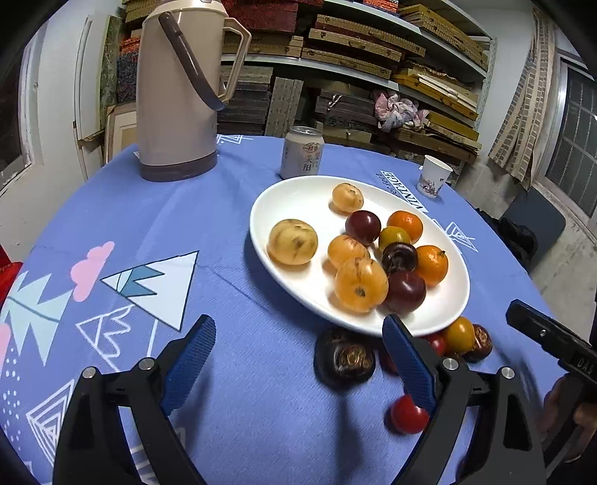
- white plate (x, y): x=283, y=194
